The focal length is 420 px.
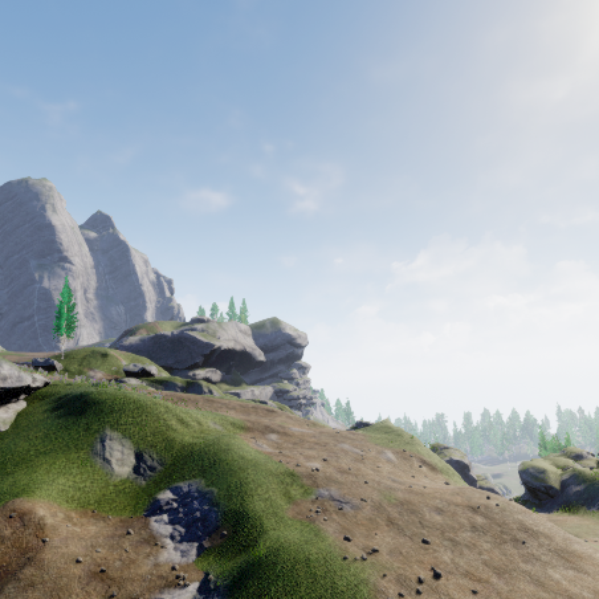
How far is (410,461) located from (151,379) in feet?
115

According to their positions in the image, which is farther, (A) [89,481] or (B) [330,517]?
(A) [89,481]

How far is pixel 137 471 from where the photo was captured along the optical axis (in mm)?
23968

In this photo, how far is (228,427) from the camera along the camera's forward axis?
31.1 metres

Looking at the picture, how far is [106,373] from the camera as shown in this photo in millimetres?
53868

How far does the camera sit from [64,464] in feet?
76.0

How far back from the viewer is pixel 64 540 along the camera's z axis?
17742mm

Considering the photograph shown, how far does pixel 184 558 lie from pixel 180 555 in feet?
0.95

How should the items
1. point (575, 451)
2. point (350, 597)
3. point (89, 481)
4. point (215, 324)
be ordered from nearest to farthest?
point (350, 597), point (89, 481), point (575, 451), point (215, 324)

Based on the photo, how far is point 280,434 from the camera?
3065 cm

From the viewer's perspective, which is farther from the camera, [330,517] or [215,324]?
[215,324]

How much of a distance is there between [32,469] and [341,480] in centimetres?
1564

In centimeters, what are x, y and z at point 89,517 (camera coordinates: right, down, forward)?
(-966, 1021, 2044)

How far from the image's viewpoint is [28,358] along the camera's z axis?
57.2 metres

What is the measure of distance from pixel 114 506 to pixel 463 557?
53.3 ft

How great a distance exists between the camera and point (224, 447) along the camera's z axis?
2527cm

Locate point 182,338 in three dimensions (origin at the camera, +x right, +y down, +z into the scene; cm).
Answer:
(-1898, 674, 7132)

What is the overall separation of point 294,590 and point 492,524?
347 inches

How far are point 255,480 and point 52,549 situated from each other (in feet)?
27.6

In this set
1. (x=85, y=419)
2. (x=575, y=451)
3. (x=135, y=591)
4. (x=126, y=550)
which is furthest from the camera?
(x=575, y=451)

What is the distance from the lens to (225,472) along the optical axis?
876 inches

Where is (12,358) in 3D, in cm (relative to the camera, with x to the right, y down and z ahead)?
(-3688, 788, 5769)

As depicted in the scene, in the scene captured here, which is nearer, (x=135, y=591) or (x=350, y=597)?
(x=350, y=597)
